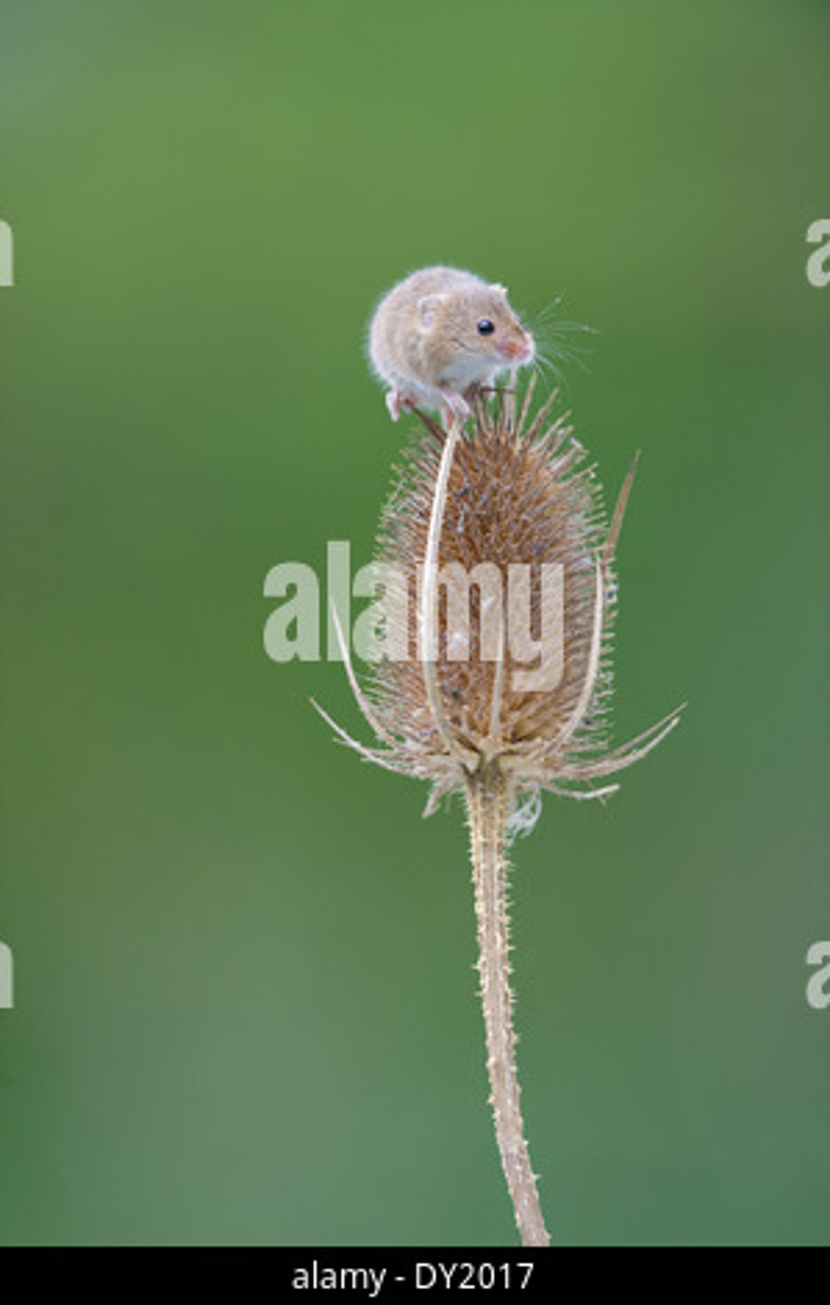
the dried teasel max extent: 218 mm
